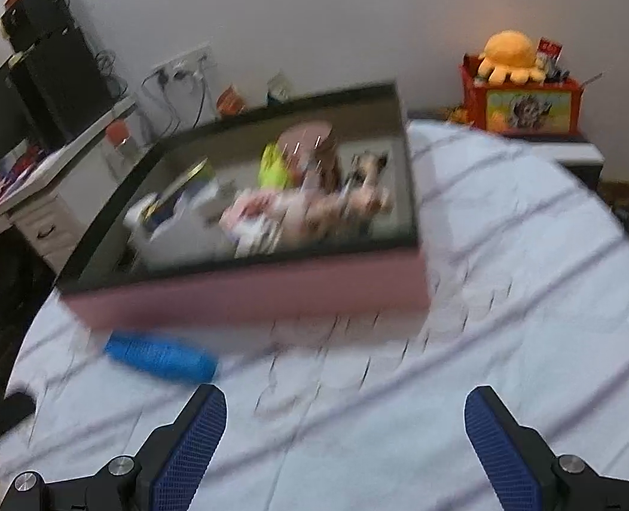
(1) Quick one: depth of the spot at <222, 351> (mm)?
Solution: Approximately 223 mm.
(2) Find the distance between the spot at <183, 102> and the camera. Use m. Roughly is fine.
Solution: Approximately 1.20 m.
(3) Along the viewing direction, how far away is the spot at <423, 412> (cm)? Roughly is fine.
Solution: Approximately 16 cm.
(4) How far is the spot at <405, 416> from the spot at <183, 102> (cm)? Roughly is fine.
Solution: Approximately 132 cm.
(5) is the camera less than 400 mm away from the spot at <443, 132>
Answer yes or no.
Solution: Yes.
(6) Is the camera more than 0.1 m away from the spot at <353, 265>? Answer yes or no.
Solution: Yes.
